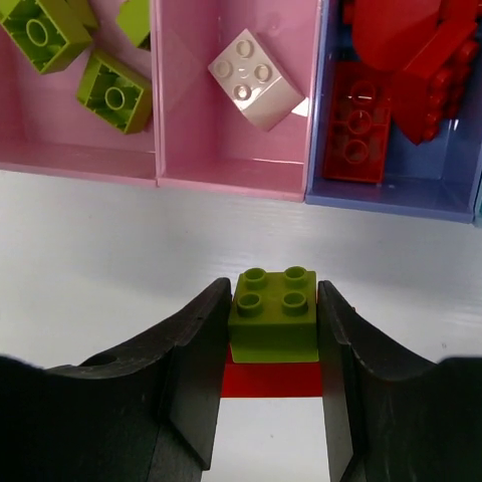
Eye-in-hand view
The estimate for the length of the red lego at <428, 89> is 5.4 centimeters.
